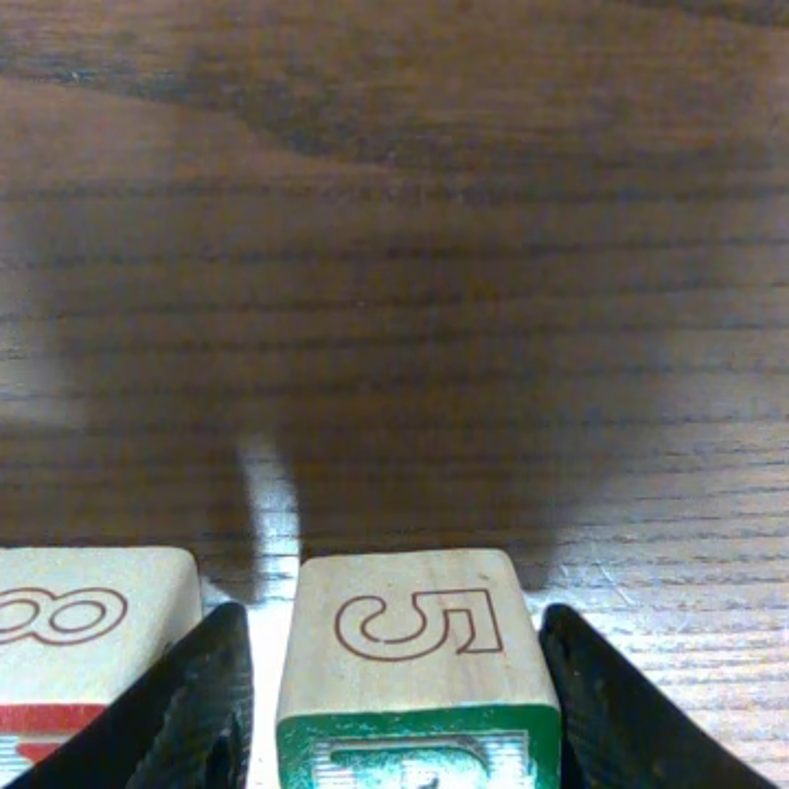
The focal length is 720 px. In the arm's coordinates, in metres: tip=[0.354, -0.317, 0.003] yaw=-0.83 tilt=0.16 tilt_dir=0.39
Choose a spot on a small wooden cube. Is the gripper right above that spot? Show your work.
Small wooden cube: at (417, 698)
Where the gripper would land: (379, 646)
Gap right in the image ≈ 0.002 m
Gap up in the image ≈ 0.009 m (as if seen from straight overhead; perspective puts the point's pixel below the landing spot)
Image right, in the arm's axes = (cos(yaw), sin(yaw)) = (cos(-0.83), sin(-0.83)) = (0.675, -0.738)
Image up, in the arm's axes = (-sin(yaw), cos(yaw)) = (0.738, 0.675)
Move = gap right · image right + gap up · image up = 0.002 · (0.675, -0.738) + 0.009 · (0.738, 0.675) = (0.008, 0.005) m
Goal = tip + move = (0.354, -0.317) + (0.008, 0.005) = (0.362, -0.312) m
Distance to move = √(0.008² + 0.005²) = 0.009 m
Lined up (within 0.02 m)? 0.009 < 0.02, so yes
